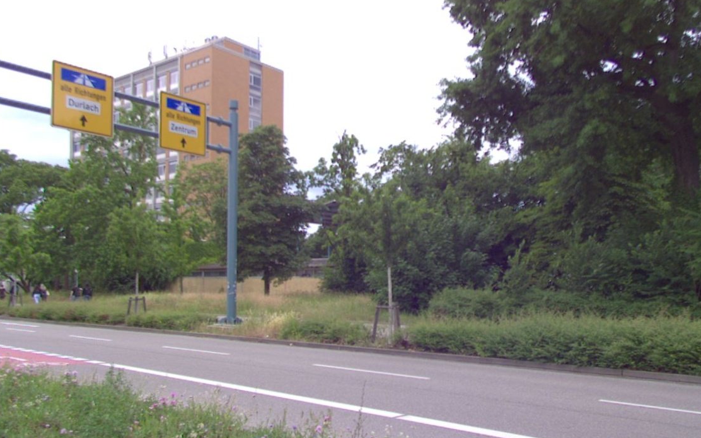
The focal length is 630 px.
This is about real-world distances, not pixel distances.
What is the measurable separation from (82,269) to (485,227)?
33575mm

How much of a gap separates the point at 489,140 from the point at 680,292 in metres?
9.36

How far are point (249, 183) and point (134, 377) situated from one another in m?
31.7

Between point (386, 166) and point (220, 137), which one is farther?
point (386, 166)

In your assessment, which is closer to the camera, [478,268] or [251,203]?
[478,268]

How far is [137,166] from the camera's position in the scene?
5061 centimetres

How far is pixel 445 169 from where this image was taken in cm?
3975

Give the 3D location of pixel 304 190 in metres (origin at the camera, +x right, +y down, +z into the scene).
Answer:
(-3.03, -1.82, 41.95)

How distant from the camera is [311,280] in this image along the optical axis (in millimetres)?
49596

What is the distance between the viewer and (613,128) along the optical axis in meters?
17.9

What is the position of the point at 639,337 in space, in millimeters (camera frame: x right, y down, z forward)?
(5414, 2144, 11443)

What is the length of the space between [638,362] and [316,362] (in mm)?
6386

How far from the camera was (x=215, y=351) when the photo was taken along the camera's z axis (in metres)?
16.1

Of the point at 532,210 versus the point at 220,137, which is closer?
the point at 220,137

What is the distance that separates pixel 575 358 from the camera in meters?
12.0

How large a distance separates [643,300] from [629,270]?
3.10 ft

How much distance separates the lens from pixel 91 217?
48.9 metres

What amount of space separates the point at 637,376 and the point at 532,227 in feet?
67.7

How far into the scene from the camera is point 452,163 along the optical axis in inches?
1590

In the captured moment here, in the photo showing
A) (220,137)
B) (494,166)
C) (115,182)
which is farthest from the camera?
(115,182)

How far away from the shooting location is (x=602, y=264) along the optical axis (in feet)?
60.2

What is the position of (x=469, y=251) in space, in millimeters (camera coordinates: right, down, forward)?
(5268, 1415, 27466)

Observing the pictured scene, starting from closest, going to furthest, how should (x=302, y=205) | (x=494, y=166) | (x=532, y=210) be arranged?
1. (x=532, y=210)
2. (x=494, y=166)
3. (x=302, y=205)
